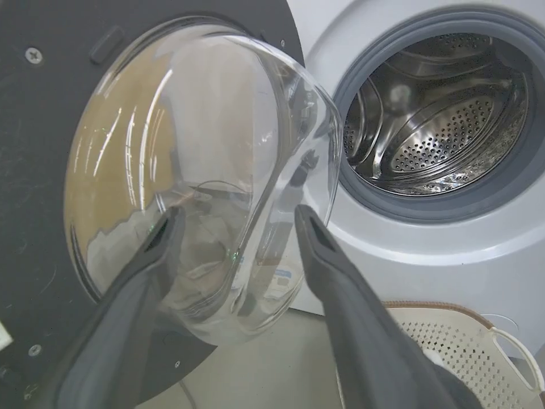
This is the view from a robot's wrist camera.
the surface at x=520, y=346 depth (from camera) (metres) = 0.479
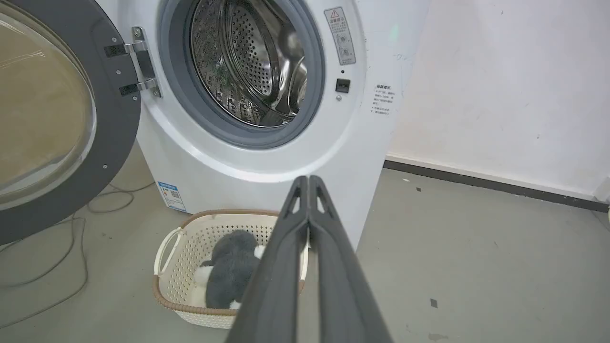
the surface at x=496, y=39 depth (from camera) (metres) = 0.671
